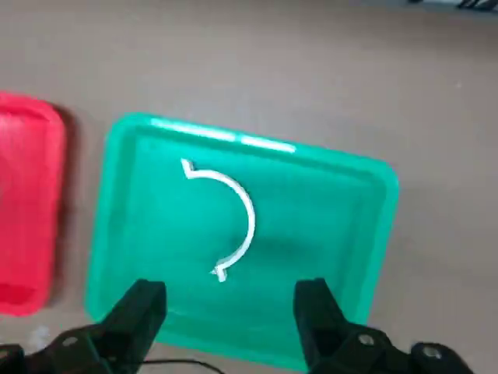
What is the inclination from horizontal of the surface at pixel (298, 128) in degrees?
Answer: 0 deg
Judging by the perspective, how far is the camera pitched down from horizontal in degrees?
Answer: 83 deg
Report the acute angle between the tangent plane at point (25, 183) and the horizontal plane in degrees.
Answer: 1 deg
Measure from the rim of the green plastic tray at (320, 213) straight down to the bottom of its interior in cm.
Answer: 2.5 cm
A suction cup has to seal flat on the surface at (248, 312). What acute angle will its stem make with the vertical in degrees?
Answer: 0 deg
